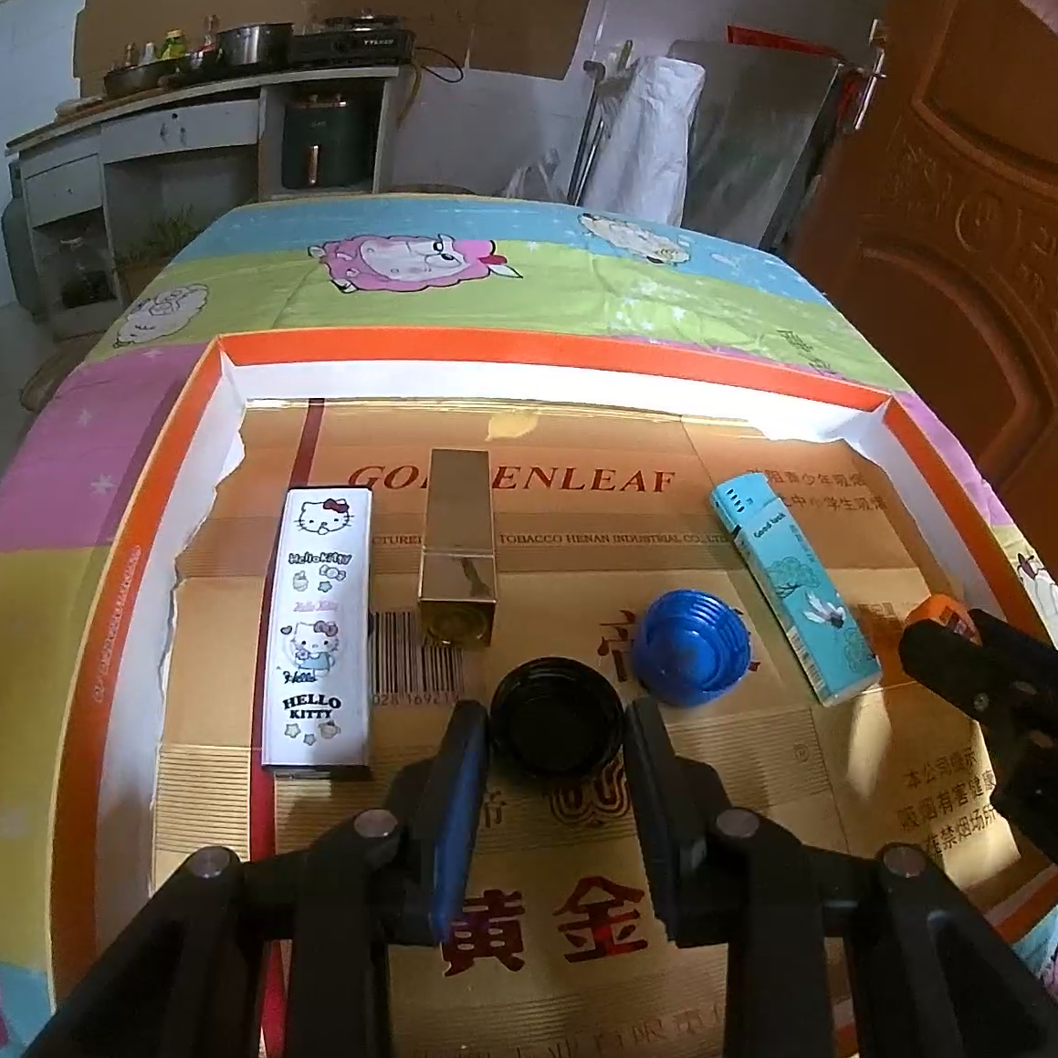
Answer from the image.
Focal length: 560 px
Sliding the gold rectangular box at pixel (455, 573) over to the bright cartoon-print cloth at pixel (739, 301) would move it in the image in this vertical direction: up.
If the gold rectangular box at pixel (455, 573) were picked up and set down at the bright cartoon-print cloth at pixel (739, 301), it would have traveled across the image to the right.
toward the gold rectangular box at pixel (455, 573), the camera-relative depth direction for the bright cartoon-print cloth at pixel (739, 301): closer
